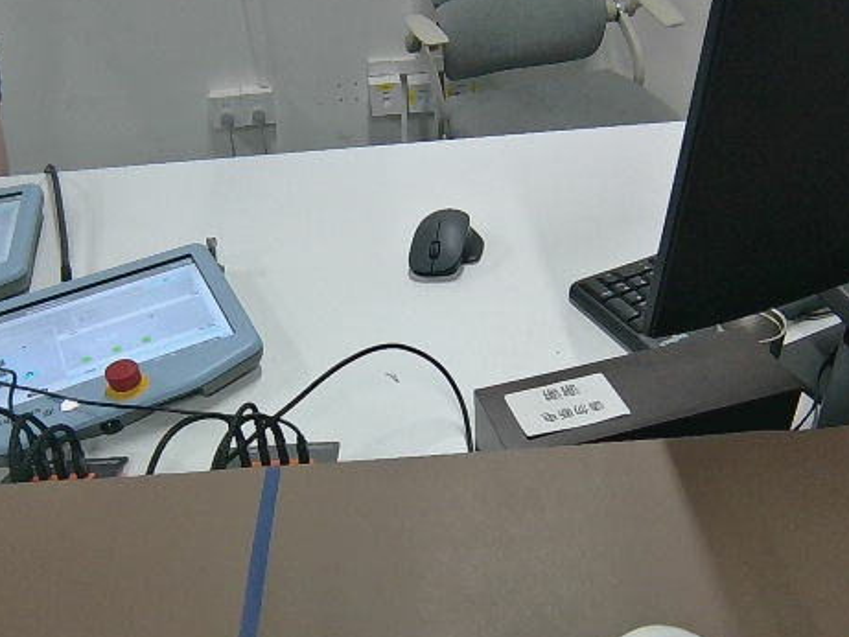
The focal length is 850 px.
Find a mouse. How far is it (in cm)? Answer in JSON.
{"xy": [444, 240], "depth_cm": 87.9}
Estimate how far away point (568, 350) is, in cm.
77.7
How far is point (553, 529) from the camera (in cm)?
49.3
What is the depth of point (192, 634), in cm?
45.8
